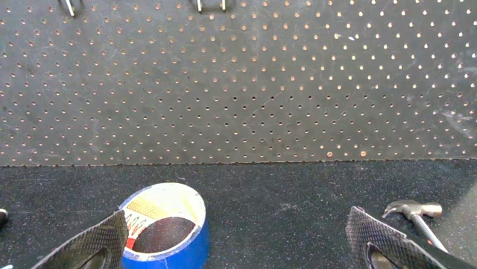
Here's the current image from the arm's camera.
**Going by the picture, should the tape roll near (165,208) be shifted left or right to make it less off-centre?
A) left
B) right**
B

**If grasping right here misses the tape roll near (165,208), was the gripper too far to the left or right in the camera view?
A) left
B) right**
B

